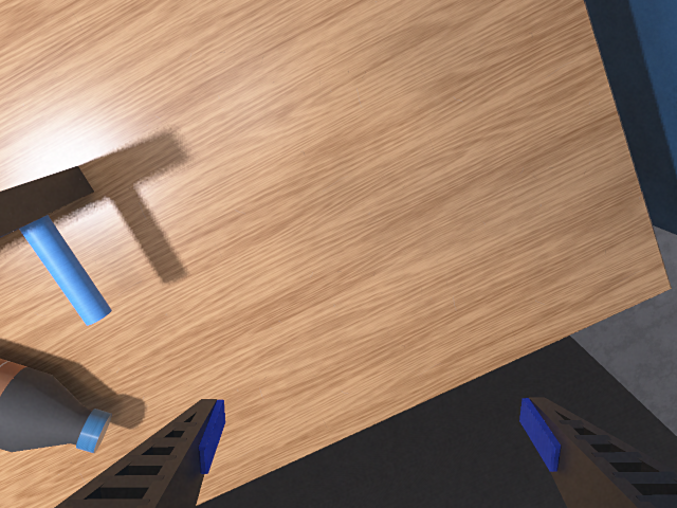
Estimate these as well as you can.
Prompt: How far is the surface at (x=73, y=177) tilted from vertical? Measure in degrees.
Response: 0°

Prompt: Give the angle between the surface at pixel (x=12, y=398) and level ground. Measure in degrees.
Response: 51°

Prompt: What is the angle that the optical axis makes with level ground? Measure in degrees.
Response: 72°

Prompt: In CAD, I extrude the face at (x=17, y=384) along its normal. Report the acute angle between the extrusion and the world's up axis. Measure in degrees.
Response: 71°

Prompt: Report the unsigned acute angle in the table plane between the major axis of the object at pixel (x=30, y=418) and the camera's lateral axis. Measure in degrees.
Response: 23°

